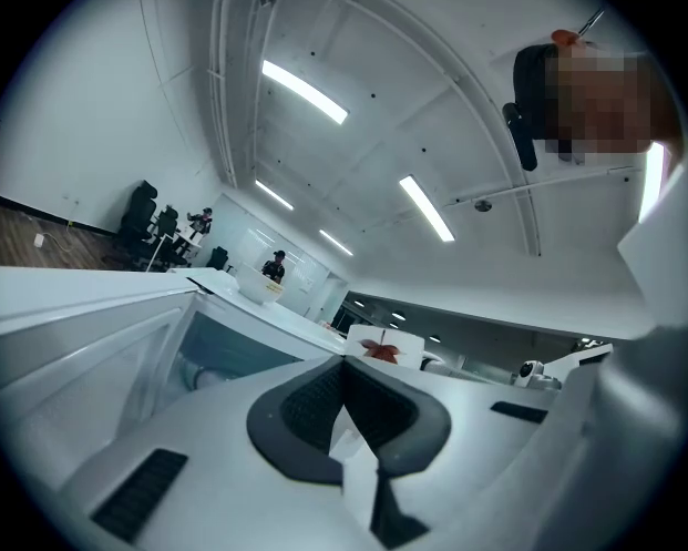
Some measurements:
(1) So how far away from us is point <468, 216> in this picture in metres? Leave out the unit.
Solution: 2.48
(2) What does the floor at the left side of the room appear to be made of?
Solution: Wood or wood-effect planks.
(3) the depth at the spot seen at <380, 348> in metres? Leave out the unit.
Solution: 0.14
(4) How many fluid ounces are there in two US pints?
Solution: There are 32 US fluid ounces in two US pints.
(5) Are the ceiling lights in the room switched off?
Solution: No, the ceiling lights are switched on.
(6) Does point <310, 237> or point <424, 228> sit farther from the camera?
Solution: point <310, 237>
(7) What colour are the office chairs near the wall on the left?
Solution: The office chairs are black.
